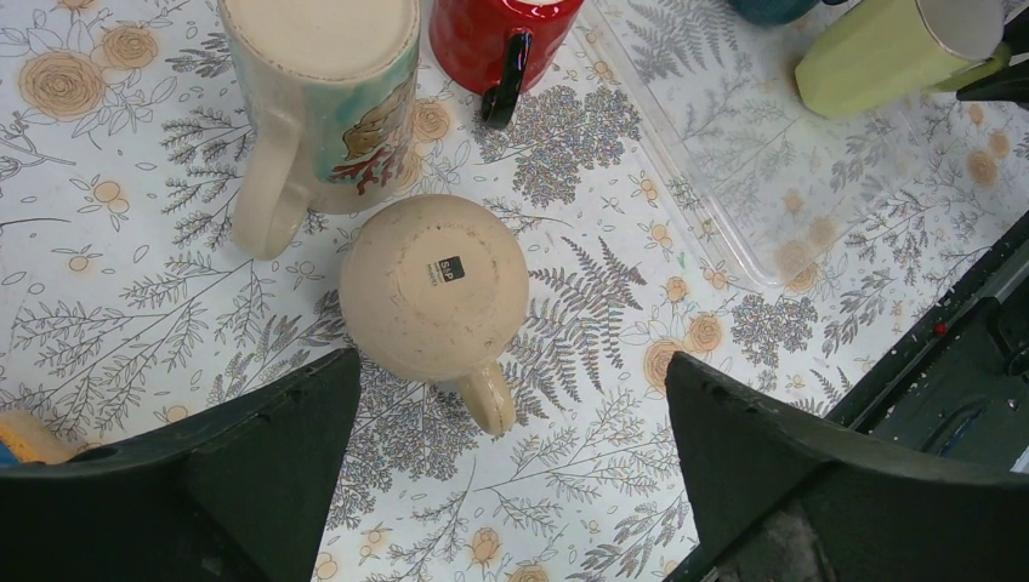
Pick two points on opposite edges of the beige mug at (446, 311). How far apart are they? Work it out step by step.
Physical span ≈ 9.2 cm
Edge pixels: (405, 377), (502, 222)
Span in pixels = √((502 − 405)² + (377 − 222)²) = 183 px
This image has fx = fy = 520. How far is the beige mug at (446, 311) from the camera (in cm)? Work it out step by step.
Distance = focal length × physical span / span in pixels = 520 × 9.2 / 183 = 26.1 cm
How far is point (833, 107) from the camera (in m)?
0.43
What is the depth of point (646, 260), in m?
0.38
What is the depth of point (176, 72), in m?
0.31
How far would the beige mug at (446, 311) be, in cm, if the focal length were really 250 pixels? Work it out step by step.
Distance = focal length × physical span / span in pixels = 250 × 9.2 / 183 = 12.6 cm
